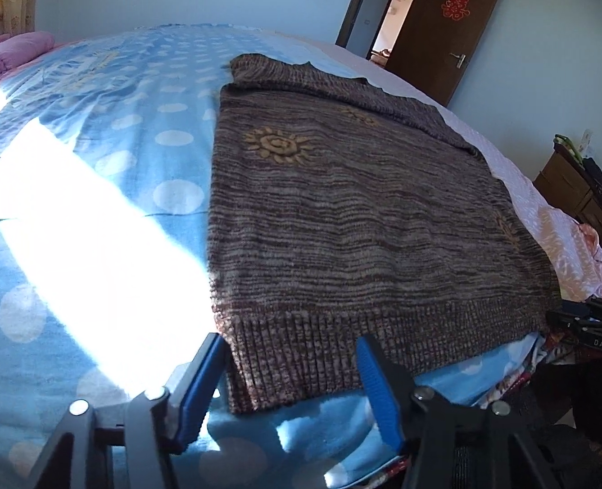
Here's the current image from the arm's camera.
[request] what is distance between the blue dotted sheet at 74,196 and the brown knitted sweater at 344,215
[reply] ~6.9 inches
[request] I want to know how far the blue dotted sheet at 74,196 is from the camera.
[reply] ~5.0 inches
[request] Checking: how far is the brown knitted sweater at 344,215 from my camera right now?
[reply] ~6.9 inches
